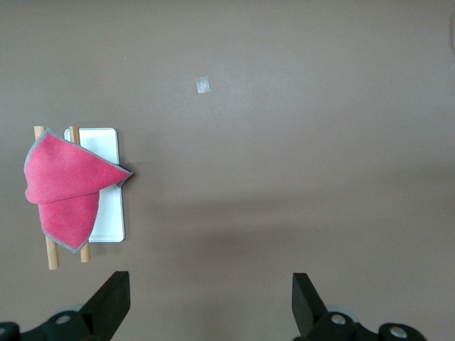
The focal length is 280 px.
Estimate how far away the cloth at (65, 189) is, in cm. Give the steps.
Actual size ~ 14.9 cm
Endpoints: (43, 230), (87, 150)
Size in the image = sqrt((87 - 43)**2 + (230 - 150)**2) = 91 px
Distance from the camera = focal length * actual size / size in the image = 280 * 14.9 / 91 = 45.8 cm
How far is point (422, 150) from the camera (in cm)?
54.9
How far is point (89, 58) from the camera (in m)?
0.541
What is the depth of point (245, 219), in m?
0.576
